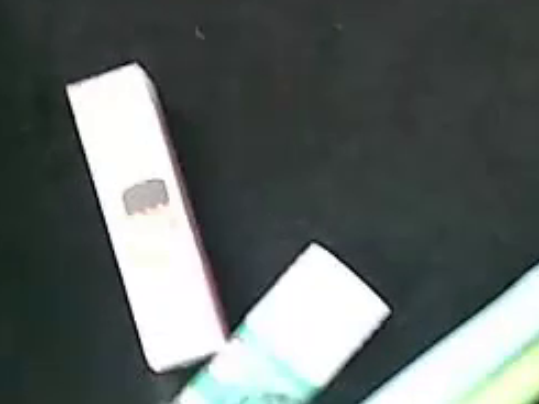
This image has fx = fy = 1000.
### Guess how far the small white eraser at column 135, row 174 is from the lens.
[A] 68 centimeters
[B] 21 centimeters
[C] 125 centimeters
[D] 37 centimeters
[B]

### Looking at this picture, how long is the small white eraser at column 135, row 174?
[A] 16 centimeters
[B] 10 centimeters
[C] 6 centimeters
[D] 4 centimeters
[C]

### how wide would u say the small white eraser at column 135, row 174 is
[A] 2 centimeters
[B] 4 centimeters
[A]

